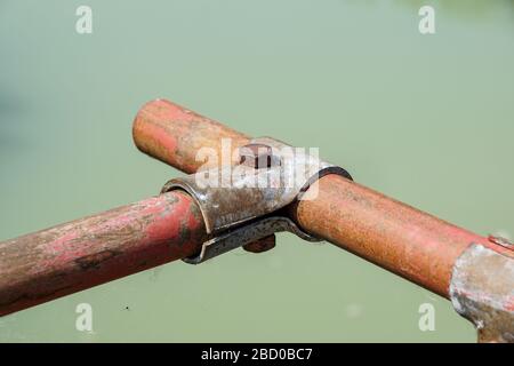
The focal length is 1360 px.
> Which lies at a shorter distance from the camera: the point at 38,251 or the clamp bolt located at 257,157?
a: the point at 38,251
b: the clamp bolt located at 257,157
a
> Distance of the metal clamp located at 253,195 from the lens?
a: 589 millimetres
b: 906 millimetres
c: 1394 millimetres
b
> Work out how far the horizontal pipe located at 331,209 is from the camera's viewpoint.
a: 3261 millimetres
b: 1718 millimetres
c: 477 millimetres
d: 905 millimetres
d
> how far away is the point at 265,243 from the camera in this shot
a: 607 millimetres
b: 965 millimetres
b
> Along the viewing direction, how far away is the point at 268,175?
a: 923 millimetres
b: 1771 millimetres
a
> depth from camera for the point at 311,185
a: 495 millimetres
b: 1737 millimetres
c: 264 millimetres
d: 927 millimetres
d
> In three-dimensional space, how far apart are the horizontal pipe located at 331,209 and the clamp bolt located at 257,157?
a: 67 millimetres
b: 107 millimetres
a
